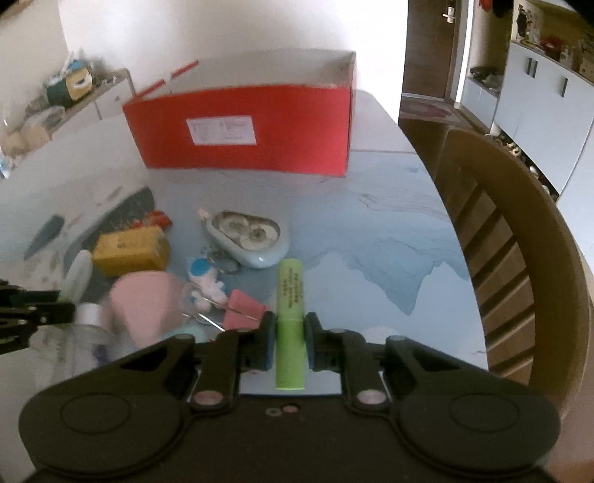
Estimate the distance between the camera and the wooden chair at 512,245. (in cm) 29.1cm
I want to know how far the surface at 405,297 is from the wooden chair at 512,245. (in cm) 23.9cm
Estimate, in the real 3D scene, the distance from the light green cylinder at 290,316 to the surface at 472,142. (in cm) 39.6cm
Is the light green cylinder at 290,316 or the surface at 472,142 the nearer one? the light green cylinder at 290,316
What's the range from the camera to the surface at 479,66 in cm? 177.8cm
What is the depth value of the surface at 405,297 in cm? 20.2cm
